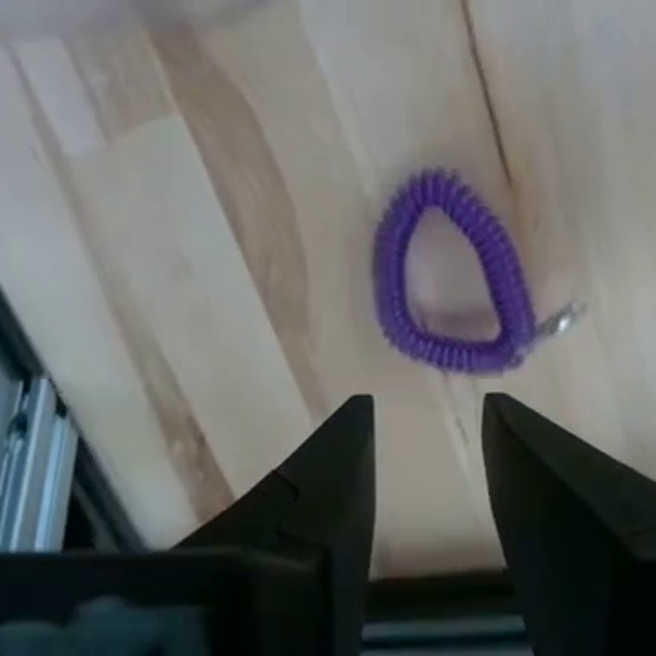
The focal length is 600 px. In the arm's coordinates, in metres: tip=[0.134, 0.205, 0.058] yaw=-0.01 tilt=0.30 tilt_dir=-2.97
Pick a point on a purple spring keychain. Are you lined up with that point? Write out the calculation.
Purple spring keychain: pixel (451, 274)
Where the gripper would land: (488, 302)
Gap right in the picture ≈ -0.011 m
Gap up in the picture ≈ 0.008 m
Picture right, in the arm's axes = (cos(yaw), sin(yaw)) = (cos(-0.01), sin(-0.01)) = (1.000, -0.010)
Picture up, in the arm's axes = (-sin(yaw), cos(yaw)) = (0.010, 1.000)
Move = gap right × picture right + gap up × picture up = -0.011 × (1.000, -0.010) + 0.008 × (0.010, 1.000) = (-0.011, 0.008) m
New position = tip + move = (0.134, 0.205) + (-0.011, 0.008) = (0.123, 0.213) m
Length of the move = √((-0.011)² + 0.008²) = 0.014 m
Lined up (within 0.02 m)? 0.014 < 0.02, so yes
